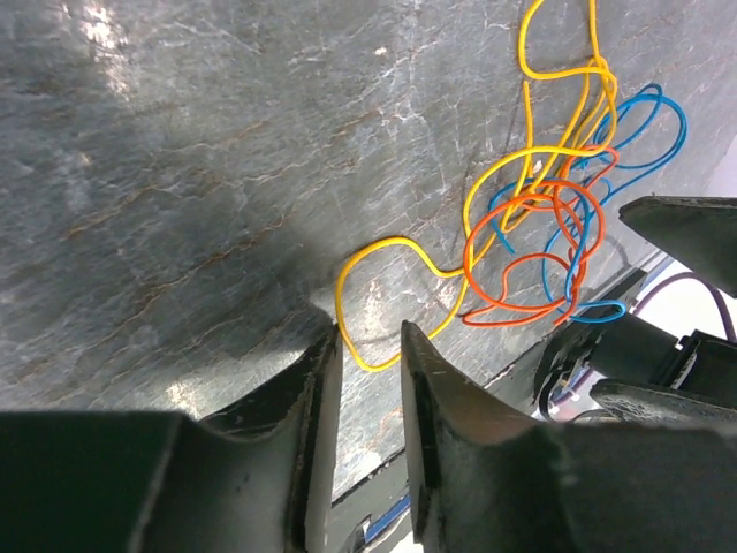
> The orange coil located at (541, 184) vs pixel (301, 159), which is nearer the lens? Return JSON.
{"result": "pixel (301, 159)"}
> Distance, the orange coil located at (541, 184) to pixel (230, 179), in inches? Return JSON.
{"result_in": 5.9}
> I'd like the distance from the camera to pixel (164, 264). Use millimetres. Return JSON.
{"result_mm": 96}
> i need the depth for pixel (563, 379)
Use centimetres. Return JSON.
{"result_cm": 39.5}
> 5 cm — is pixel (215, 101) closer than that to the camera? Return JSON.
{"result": false}
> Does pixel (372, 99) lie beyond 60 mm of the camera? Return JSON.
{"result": true}
